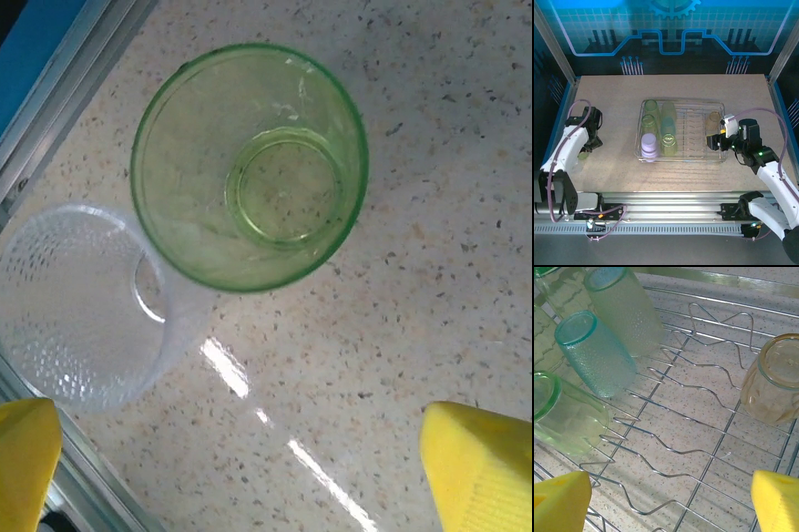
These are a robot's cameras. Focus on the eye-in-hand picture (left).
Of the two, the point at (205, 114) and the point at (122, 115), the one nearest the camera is the point at (205, 114).
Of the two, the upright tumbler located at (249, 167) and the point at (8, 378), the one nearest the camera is the upright tumbler located at (249, 167).
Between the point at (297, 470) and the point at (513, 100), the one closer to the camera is the point at (513, 100).
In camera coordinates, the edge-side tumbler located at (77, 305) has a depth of 187 millimeters.
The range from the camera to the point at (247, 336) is 213 millimeters.
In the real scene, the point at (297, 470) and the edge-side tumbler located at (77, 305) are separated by 132 millimeters, point to point.
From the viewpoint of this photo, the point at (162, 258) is 136 millimeters away.
